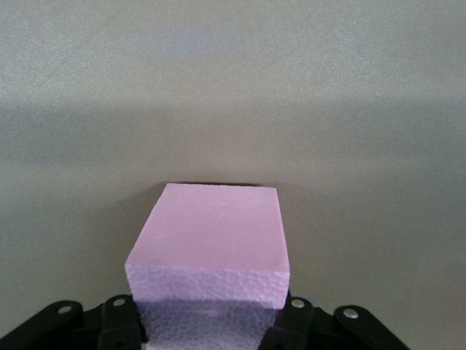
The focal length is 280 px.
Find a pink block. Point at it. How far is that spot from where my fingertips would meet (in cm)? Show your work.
Where the fingertips would meet: at (217, 284), depth ≈ 16.4 cm
Pink block: at (207, 266), depth ≈ 9.7 cm
Forward = object depth - fingertip depth = 9.7 - 16.4 = -6.7 cm
Right of the fingertips ≈ 0.1 cm
Down from the fingertips ≈ -3.2 cm
Distance = √(forward² + right² + down²) = √((-6.7)² + 0.1² + (-3.2)²) = 7.4 cm
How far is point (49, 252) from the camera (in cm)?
16.6
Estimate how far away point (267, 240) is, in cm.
10.9
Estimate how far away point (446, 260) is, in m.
0.185
